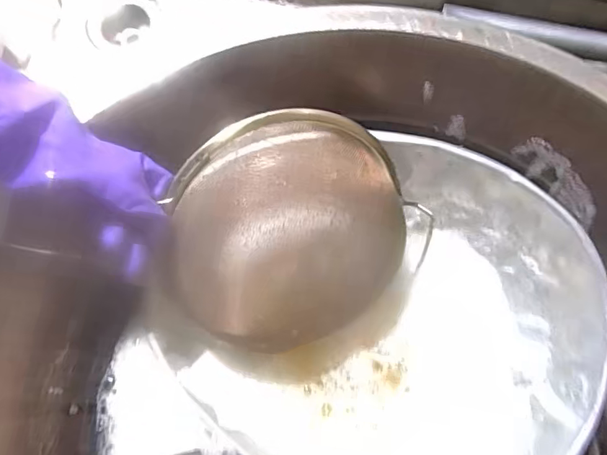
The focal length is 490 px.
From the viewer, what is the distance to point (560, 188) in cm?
54.3

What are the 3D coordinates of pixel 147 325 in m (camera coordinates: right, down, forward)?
(-0.169, 0.106, 0.526)

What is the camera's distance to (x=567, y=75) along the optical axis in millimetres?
484

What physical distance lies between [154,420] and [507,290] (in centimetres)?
43.1

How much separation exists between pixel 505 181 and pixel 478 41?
15.5cm

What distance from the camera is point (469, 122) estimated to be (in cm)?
54.1

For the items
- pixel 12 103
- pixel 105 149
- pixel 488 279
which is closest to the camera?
pixel 12 103

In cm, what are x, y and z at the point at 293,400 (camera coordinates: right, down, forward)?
(-1.2, 19.7, 55.9)

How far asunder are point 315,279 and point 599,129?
12.86 inches

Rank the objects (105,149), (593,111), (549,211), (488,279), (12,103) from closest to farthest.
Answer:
(12,103)
(105,149)
(593,111)
(549,211)
(488,279)

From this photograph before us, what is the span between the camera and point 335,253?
1.824 ft

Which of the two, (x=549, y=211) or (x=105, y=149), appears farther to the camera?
(x=549, y=211)

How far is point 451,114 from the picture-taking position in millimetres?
539

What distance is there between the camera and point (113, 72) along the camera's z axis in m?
0.580

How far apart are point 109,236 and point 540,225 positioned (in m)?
0.455

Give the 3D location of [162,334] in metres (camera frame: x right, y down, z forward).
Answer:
(-0.154, 0.117, 0.533)

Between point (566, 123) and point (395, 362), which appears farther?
point (395, 362)

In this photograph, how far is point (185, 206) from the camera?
1.761 ft

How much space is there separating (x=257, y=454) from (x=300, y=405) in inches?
2.73

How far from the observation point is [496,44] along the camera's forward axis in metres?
0.490

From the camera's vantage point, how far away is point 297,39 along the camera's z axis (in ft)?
1.580

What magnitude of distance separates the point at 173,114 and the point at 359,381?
360 millimetres
